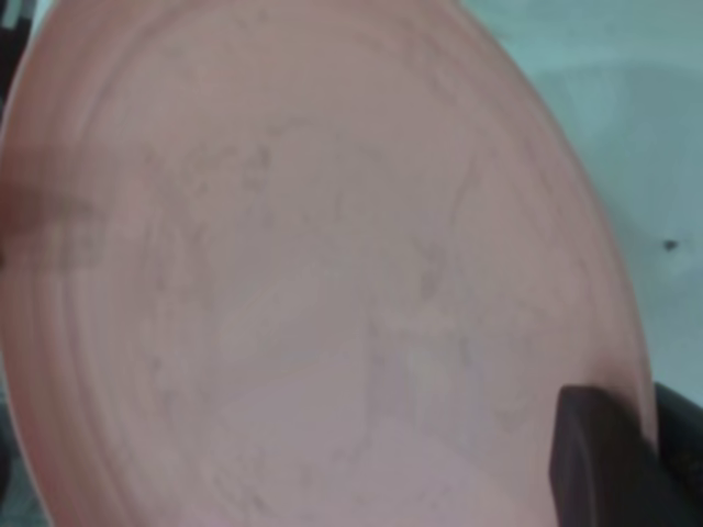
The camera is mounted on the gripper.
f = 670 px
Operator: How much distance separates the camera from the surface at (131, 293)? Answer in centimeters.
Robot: approximately 22.1 centimeters
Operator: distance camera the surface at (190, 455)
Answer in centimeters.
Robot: approximately 20.8 centimeters
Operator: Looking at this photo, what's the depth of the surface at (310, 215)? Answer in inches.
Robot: approximately 6.8 inches
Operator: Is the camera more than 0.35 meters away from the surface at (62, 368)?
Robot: nope
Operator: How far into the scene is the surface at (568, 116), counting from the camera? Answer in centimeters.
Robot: approximately 27.5 centimeters
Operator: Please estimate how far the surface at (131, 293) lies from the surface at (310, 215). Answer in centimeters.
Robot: approximately 8.1 centimeters
